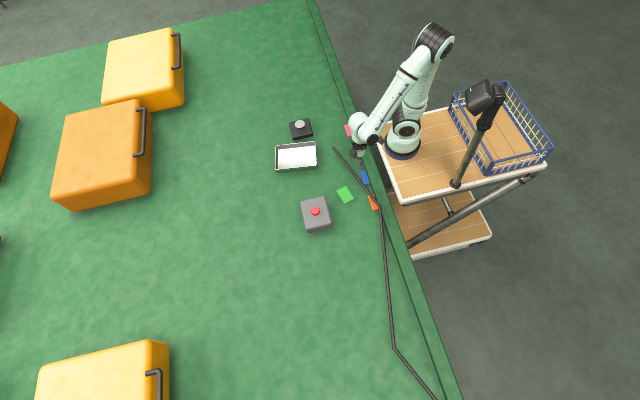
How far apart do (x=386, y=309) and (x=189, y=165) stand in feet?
4.24

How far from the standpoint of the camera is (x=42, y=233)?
1776mm

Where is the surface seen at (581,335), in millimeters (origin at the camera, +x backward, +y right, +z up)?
(-2051, 1588, -823)

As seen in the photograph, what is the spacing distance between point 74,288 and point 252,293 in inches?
34.43

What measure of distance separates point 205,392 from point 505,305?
185.0cm

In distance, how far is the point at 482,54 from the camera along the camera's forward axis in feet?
10.66

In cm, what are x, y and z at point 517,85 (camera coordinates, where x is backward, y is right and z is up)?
(-302.4, 176.8, 102.5)

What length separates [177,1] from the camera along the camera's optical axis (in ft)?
13.87

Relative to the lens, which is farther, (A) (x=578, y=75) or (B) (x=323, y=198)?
(A) (x=578, y=75)

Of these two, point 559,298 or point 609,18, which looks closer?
point 559,298

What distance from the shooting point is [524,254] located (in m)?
2.31

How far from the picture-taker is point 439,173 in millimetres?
1573

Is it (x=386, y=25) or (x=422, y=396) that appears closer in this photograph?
(x=422, y=396)

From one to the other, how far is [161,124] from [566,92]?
3260 mm

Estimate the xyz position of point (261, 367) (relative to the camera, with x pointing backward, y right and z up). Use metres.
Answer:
(-1.363, -0.236, -0.676)

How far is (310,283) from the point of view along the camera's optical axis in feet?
4.93

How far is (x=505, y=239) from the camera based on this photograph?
7.800ft

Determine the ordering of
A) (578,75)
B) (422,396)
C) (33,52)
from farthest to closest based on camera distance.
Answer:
(33,52) > (578,75) > (422,396)

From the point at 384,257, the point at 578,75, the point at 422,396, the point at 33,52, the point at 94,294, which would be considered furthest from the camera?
the point at 33,52

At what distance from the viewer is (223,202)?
1.75 metres

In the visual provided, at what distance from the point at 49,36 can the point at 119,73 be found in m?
3.23

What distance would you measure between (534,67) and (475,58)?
518 mm

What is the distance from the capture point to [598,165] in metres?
2.57
